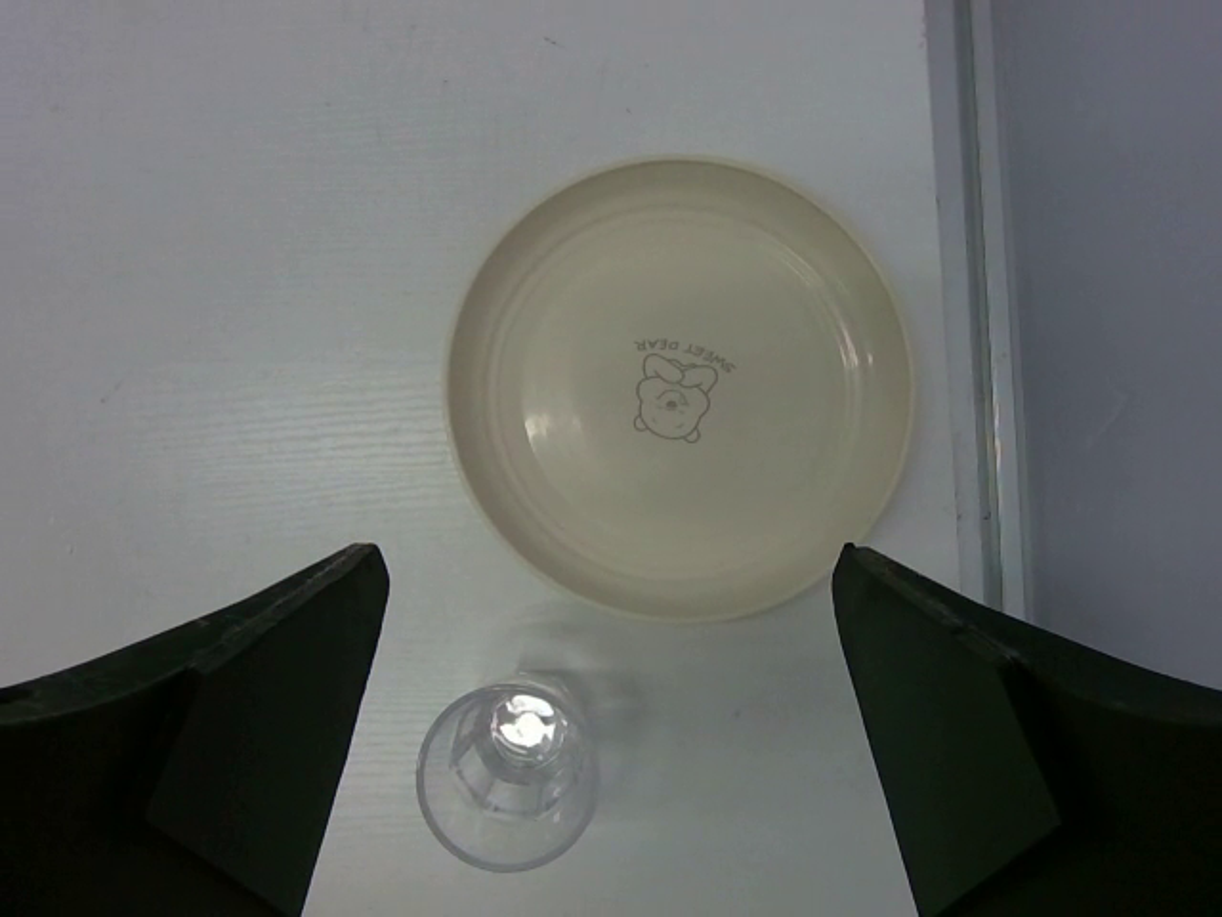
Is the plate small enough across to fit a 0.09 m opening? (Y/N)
N
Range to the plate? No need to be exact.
0.33 m
